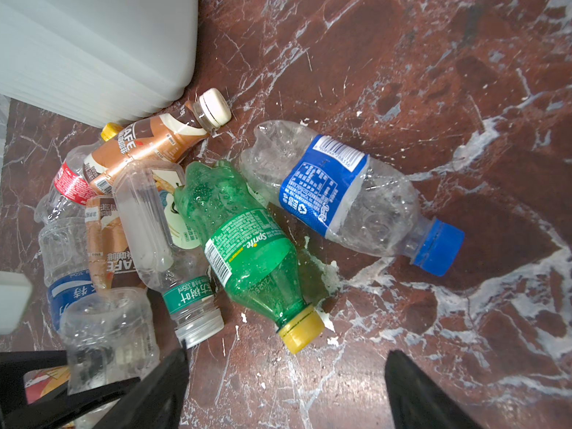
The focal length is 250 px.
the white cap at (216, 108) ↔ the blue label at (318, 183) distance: 142 mm
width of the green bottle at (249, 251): 55 mm
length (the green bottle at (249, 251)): 155 mm
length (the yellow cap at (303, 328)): 28 mm
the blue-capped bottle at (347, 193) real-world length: 149 mm
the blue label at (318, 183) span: 58 mm
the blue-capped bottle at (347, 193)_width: 61 mm
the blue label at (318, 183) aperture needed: 38 mm
